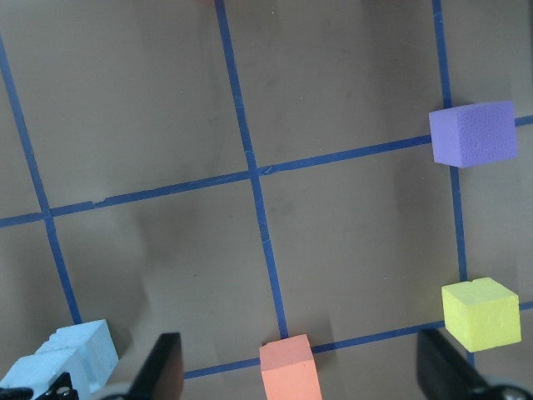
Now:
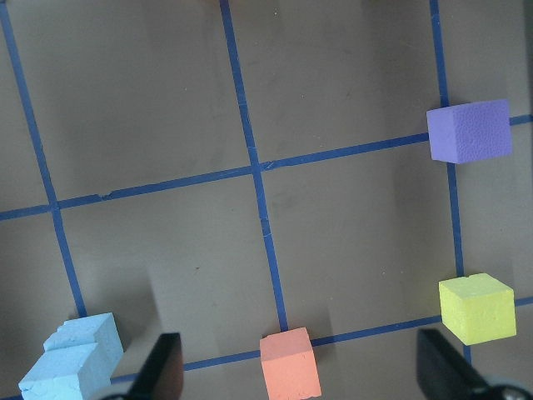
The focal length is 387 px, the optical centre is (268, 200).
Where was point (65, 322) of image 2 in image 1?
[58, 330]
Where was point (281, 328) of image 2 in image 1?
[282, 335]
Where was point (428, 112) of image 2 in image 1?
[430, 114]
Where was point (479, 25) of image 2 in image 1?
[483, 23]
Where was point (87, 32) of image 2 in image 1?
[78, 33]
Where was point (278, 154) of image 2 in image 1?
[276, 158]
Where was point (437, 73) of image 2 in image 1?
[440, 74]
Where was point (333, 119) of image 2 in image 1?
[333, 122]
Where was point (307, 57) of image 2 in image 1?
[306, 57]
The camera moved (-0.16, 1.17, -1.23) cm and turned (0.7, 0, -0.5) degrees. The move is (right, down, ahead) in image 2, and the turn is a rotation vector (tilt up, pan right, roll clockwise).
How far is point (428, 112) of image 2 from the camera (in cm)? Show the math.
Match in image 1: (430, 114)
Lens distortion: small
With the camera's turn undone = (430, 114) rotated by (-0.7, 0, 0.5) degrees = (430, 120)
Disparity in y = 120 - 112 = 8 px, too small to triangulate
Depth by eye ≈ 45.9 cm
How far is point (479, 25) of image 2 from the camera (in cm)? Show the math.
Match in image 1: (483, 23)
Lens distortion: small
With the camera's turn undone = (483, 23) rotated by (-0.7, 0, 0.5) degrees = (483, 31)
Disparity in y = 31 - 25 = 6 px, too small to triangulate
Depth by eye ≈ 44.9 cm
